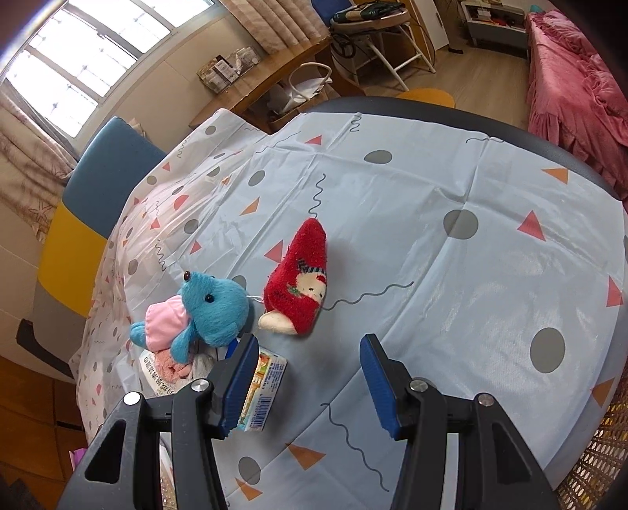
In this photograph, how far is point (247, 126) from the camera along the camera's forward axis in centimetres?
53.0

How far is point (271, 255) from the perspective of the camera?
0.858ft

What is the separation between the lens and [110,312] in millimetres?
597

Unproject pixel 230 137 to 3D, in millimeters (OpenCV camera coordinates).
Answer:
(-201, -351, 527)

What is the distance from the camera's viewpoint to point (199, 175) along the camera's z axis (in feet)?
1.49

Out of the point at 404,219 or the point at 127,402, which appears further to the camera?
the point at 404,219

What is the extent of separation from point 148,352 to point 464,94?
1598 millimetres

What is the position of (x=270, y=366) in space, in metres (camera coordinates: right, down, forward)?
(-0.030, 0.075, 0.183)

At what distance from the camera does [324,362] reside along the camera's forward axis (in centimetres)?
18.4

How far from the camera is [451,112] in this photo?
0.686 feet

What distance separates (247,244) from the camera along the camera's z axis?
0.29m

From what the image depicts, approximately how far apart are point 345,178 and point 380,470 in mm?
274

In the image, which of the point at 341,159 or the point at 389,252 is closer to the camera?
the point at 389,252

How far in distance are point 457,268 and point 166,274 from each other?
0.39 meters

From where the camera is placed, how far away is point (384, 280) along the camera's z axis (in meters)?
0.18

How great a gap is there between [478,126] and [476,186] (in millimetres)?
98

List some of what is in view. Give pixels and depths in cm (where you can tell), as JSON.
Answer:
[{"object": "red sock", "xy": [300, 284], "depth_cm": 19.7}, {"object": "blue plush", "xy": [207, 309], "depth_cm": 19.9}, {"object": "chair", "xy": [376, 47]}, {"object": "pink bed", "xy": [577, 70]}]

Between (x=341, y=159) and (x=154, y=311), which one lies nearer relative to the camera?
(x=154, y=311)
